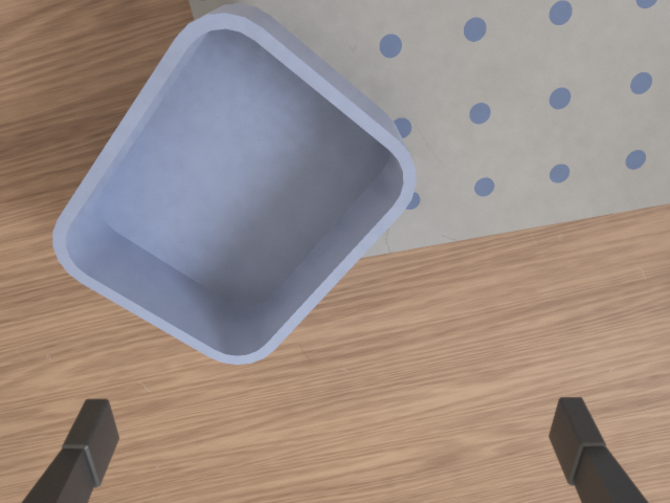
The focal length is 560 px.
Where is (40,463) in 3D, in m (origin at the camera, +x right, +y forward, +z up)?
(-0.177, 0.339, -0.127)

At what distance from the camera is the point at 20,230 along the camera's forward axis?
26.8cm

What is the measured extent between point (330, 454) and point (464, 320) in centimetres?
12.1

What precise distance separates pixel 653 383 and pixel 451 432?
0.12 metres

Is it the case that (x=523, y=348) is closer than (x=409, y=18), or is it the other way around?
(x=409, y=18)

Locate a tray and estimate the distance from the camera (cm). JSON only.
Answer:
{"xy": [236, 189], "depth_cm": 25.8}

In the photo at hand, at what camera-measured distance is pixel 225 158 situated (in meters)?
0.25

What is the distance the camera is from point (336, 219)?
0.27m

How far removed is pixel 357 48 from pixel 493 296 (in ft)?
0.47

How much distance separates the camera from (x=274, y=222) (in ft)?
0.87

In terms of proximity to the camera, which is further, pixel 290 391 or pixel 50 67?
pixel 290 391

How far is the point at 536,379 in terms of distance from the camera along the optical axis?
32.3 centimetres

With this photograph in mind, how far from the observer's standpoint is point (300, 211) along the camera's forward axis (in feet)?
0.87

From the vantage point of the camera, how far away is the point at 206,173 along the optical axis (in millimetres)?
254

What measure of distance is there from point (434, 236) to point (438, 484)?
0.18m

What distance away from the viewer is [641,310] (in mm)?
303

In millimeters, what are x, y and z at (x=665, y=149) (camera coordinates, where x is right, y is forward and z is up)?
(152, 260, 47)

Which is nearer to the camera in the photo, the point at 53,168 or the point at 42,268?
the point at 53,168
